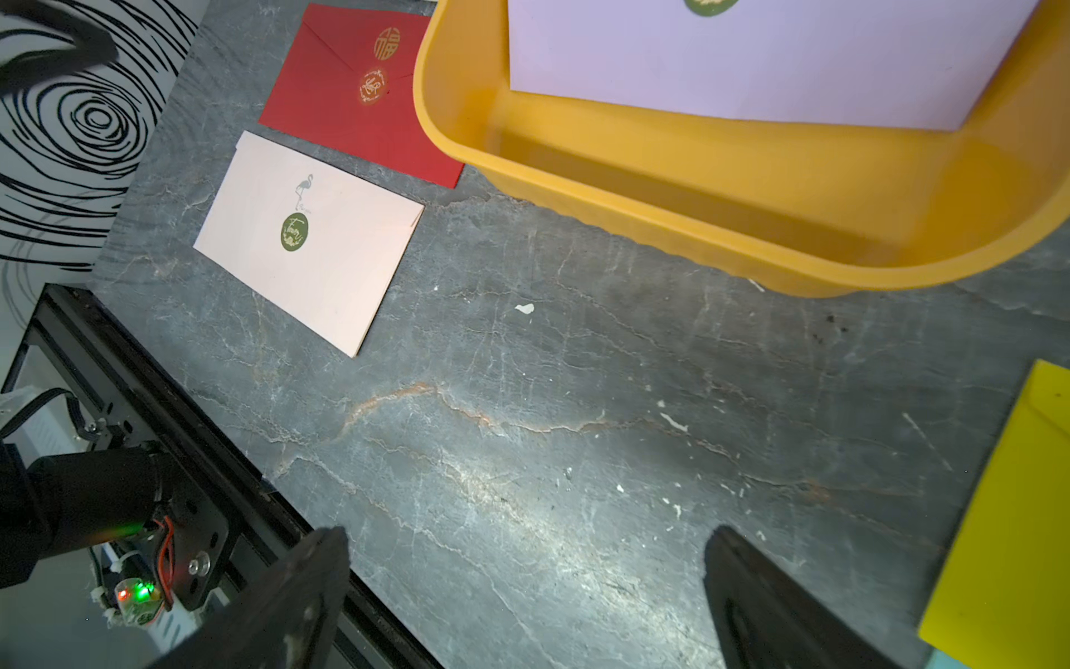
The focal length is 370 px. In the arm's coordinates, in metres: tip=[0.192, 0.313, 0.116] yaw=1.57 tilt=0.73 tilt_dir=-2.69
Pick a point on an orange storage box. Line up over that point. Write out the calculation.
Orange storage box: pixel (819, 210)
Spot straight below the gripper: (603, 476)
Offset right in the image ~ 0.105 m
Offset up in the image ~ 0.119 m
Image right, in the arm's axes = (cos(yaw), sin(yaw)) = (cos(1.57), sin(1.57)) = (0.001, 1.000)
Image up, in the arm's axes = (-sin(yaw), cos(yaw)) = (-1.000, 0.001)
Move = offset right * image right + offset up * image up = 0.105 * (0.001, 1.000) + 0.119 * (-1.000, 0.001) = (-0.119, 0.105) m
Goal = tip + move = (0.192, 0.313) + (-0.119, 0.105) = (0.073, 0.418) m
Length of the move = sqrt((-0.119)**2 + 0.105**2) = 0.159 m
Lined up already (within 0.02 m)? 0.159 >= 0.02, so no
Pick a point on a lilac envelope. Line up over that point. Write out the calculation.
Lilac envelope: pixel (889, 63)
Spot straight below the gripper: (603, 476)
Offset right in the image ~ 0.124 m
Offset up in the image ~ 0.160 m
Image right, in the arm's axes = (cos(yaw), sin(yaw)) = (cos(1.57), sin(1.57)) = (0.001, 1.000)
Image up, in the arm's axes = (-sin(yaw), cos(yaw)) = (-1.000, 0.001)
Move = offset right * image right + offset up * image up = 0.124 * (0.001, 1.000) + 0.160 * (-1.000, 0.001) = (-0.160, 0.124) m
Goal = tip + move = (0.192, 0.313) + (-0.160, 0.124) = (0.032, 0.437) m
Length of the move = sqrt((-0.160)**2 + 0.124**2) = 0.202 m
Lined up already (within 0.02 m)? 0.202 >= 0.02, so no
